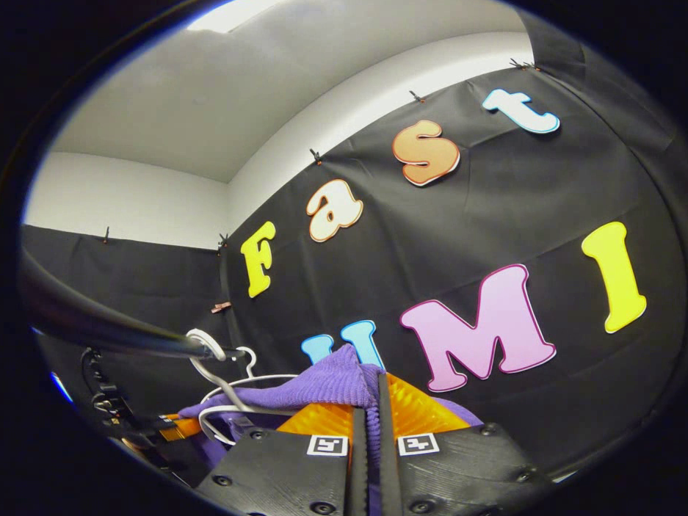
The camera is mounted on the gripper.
Is point (533, 346) less than 30 cm out from the lens? Write 1 for yes and 0 for no.
0

Is point (254, 279) less than 50 cm out from the lens? Write 1 for yes and 0 for no.
0

Is point (364, 267) less than 40 cm out from the lens? Write 1 for yes and 0 for no.
0

Is point (260, 133) less than 90 cm out from the lens? Write 1 for yes and 0 for no.
0

Is point (529, 122) less than 100 cm out from the lens? Write 1 for yes and 0 for no.
1

Is point (446, 210) less than 100 cm out from the lens? Write 1 for yes and 0 for no.
1

Checking: how far is point (301, 225) from my camera right now (centimetres)? Round it.
86

